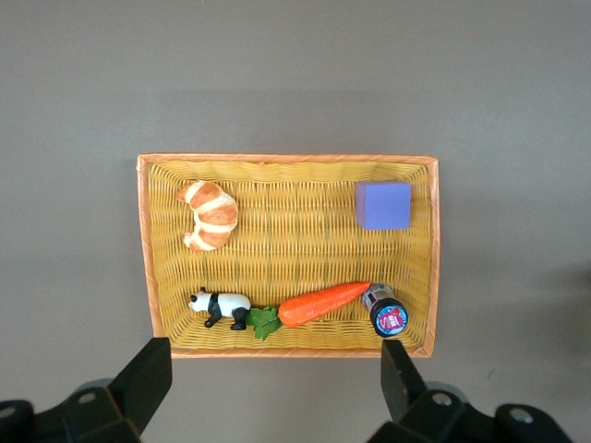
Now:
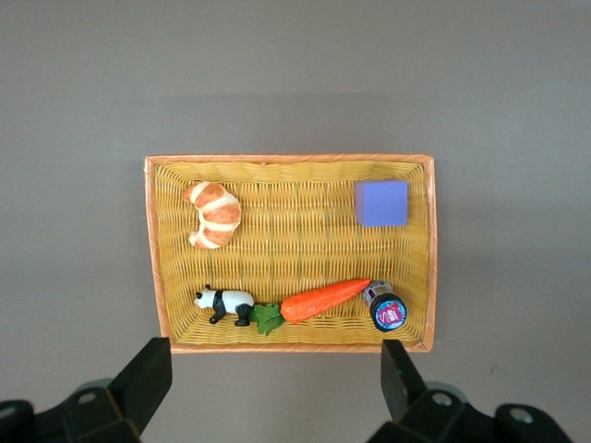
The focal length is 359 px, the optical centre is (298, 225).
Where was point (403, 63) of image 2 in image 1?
[407, 60]
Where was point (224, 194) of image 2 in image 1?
[221, 194]
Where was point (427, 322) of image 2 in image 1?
[427, 327]
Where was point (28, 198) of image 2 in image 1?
[13, 196]
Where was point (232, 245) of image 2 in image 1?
[228, 247]
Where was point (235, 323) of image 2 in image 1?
[231, 327]
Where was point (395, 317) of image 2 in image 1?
[396, 323]
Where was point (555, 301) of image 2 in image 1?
[555, 305]
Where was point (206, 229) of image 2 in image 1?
[201, 230]
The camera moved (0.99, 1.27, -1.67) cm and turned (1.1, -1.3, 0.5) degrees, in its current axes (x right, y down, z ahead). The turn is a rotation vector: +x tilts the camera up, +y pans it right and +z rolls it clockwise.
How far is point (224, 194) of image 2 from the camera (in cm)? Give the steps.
Same point in image 1: (221, 194)
Lens distortion: small
Corrected for the turn = (221, 194) rotated by (-1.1, 1.3, -0.5) degrees = (229, 202)
Parallax in y = 202 - 194 = 8 px, too small to triangulate
Depth ≈ 51.4 cm
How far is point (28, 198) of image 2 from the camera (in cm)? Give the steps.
Same point in image 1: (13, 196)
Lens distortion: small
Corrected for the turn = (13, 196) rotated by (-1.1, 1.3, -0.5) degrees = (26, 206)
Parallax in y = 206 - 198 = 8 px, too small to triangulate
Depth ≈ 55.1 cm
